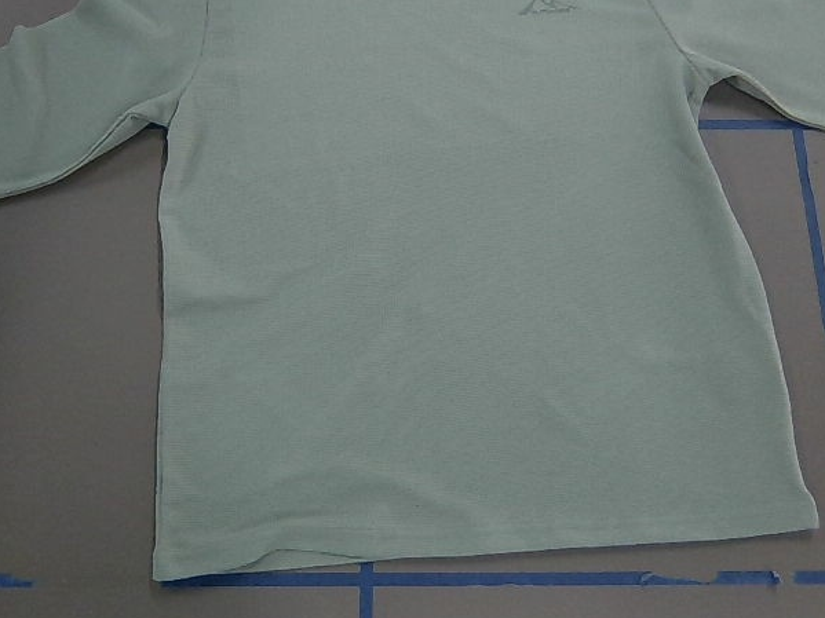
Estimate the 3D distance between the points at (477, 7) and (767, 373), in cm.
43.4
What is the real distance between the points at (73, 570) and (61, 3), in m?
0.528
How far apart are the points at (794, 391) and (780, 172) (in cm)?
20.5
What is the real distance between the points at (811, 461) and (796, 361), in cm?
8.4
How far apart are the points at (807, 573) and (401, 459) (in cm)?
33.4
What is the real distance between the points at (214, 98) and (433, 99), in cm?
20.5
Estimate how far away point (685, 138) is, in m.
0.878
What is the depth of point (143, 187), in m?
0.875
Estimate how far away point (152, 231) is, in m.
0.858
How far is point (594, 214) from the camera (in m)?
0.865
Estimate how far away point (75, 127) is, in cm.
89.3
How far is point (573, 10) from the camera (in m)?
0.940
